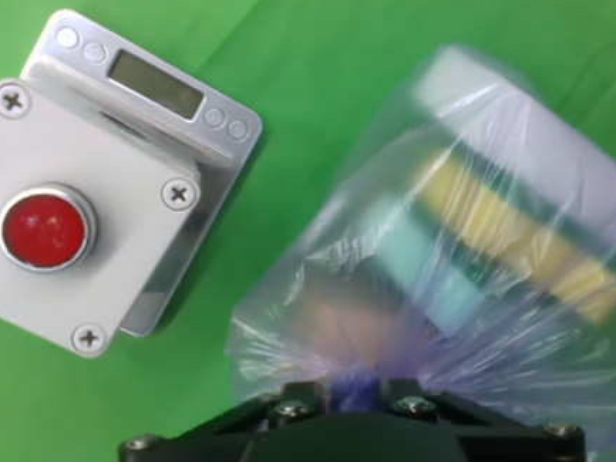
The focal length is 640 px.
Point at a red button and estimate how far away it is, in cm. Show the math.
Pixel: (44, 231)
Edge pixels: (39, 195), (48, 267)
Apparent size = sqrt((48 - 39)^2 + (267 - 195)^2) = 73 px
Physical size ≈ 2.3 cm
Depth = focal length * physical size / apparent size = 640 * 2.3 / 73 = 20.2 cm
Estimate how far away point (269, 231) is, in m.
0.339
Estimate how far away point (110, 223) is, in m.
0.223
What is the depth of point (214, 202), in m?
0.320
